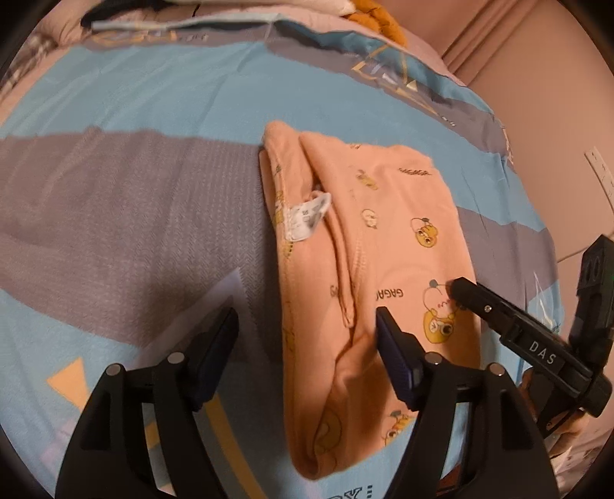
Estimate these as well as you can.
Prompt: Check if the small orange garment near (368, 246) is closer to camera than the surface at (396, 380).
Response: No.

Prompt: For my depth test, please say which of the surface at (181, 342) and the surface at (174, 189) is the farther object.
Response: The surface at (174, 189).

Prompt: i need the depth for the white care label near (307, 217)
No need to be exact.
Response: 12 cm.

